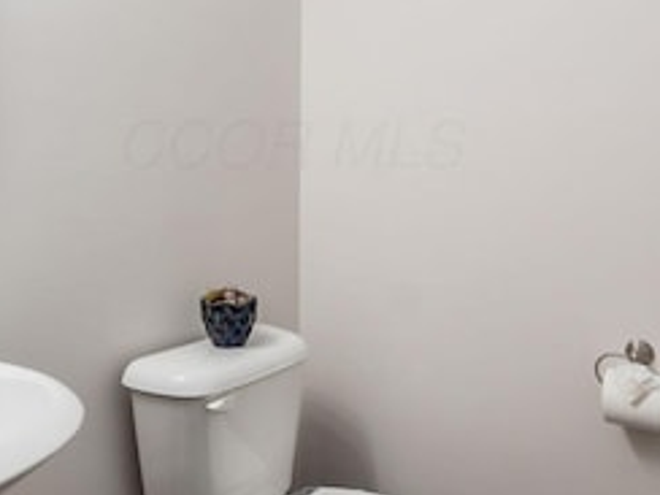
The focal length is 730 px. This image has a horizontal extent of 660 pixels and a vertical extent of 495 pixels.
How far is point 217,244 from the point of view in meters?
1.71

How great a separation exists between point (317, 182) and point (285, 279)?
0.88 ft

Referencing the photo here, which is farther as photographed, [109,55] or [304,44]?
[304,44]

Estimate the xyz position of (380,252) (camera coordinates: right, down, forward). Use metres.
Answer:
(0.12, 0.00, 1.85)

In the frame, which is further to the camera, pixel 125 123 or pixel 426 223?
pixel 426 223

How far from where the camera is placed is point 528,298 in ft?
5.45

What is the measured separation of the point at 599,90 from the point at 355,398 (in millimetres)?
961

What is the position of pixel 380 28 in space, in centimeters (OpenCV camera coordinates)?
(12, -55, 177)

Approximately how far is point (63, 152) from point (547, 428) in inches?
45.9

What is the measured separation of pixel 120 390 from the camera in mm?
1505

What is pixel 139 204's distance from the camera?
1.50 m

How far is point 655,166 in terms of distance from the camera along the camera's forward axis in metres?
1.49

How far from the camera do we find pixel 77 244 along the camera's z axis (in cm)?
138

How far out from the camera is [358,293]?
190 cm

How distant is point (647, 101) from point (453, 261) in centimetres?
55

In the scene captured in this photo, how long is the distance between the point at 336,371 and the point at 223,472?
0.55 metres

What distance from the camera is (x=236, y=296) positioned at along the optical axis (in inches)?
61.8

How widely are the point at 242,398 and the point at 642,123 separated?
970 mm

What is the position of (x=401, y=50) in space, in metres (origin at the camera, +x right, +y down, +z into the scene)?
(0.17, -0.49, 1.74)

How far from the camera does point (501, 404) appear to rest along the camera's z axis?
1.73m
